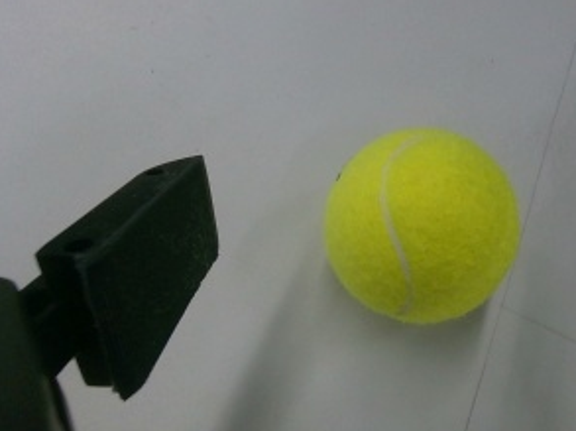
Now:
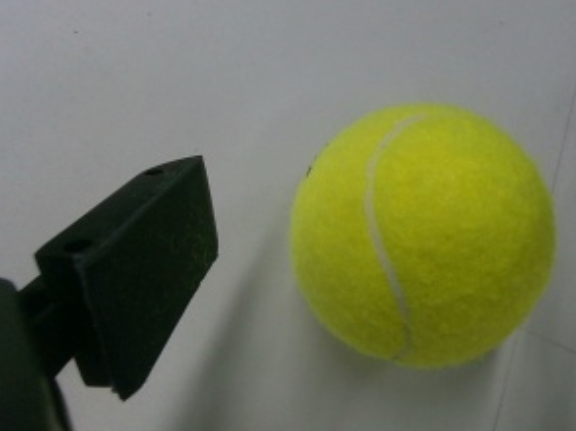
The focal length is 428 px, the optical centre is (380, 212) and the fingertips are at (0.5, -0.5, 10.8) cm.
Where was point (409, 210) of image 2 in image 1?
[410, 201]
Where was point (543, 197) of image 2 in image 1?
[508, 195]
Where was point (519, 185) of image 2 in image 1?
[489, 186]
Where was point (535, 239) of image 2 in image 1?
[500, 223]
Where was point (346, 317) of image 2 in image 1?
[366, 278]
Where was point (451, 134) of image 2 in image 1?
[440, 150]
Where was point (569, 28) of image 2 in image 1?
[550, 65]
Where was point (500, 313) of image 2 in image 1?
[475, 276]
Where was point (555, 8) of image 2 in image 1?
[539, 48]
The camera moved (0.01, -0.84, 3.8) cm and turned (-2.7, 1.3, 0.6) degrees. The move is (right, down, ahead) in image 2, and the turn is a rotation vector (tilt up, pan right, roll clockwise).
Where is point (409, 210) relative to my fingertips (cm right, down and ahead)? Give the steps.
Same point in image 1: (410, 201)
Lens distortion: small
Corrected for the turn = (410, 201) rotated by (2.7, -1.3, -0.6) degrees = (400, 181)
Shift in y = 181 − 210 = -29 px
Pixels from centre = 181 − 212 = -31 px
Depth = (focal length × move down − pixels from centre × move ahead) ÷ shift = (428 × (-0.84) − (-31) × 3.8) ÷ (-29) = (-359.52 − (-117.8)) ÷ (-29) = -241.72 ÷ (-29) = 8.3 cm
Right of the camera = (x − centre x) × depth ÷ focal length = (409 − 380) × 8.3 ÷ 428 = 0.6 cm
Down from the camera = (y − centre y) × depth ÷ focal length = (210 − 212) × 8.3 ÷ 428 = 0.0 cm
From the fingertips = (right, down, depth) − fingertips = (0.6, 0.0, 8.3) − (0.5, -0.5, 10.8) = (0.1, 0.5, -2.5) cm
If I closed now, would that point be between the fingertips? yes
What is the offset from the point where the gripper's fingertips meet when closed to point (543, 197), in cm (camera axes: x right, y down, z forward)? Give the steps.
Same point in image 1: (508, 195)
Lens distortion: small
Corrected for the turn = (508, 195) rotated by (2.7, -1.3, -0.6) degrees = (498, 174)
Shift in x = 498 − 543 = -45 px
Pixels from centre = 498 − 380 = 118 px
Depth = (focal length × move right − pixels from centre × move ahead) ÷ shift = (428 × 0.01 − 118 × 3.8) ÷ (-45) = (4.28 − 448.4) ÷ (-45) = -444.12 ÷ (-45) = 9.9 cm
Right of the camera = (x − centre x) × depth ÷ focal length = (543 − 380) × 9.9 ÷ 428 = 3.8 cm
Down from the camera = (y − centre y) × depth ÷ focal length = (197 − 212) × 9.9 ÷ 428 = -0.3 cm
From the fingertips = (right, down, depth) − fingertips = (3.8, -0.3, 9.9) − (0.5, -0.5, 10.8) = (3.3, 0.2, -0.9) cm
If I closed now, would that point be between the fingertips? maybe
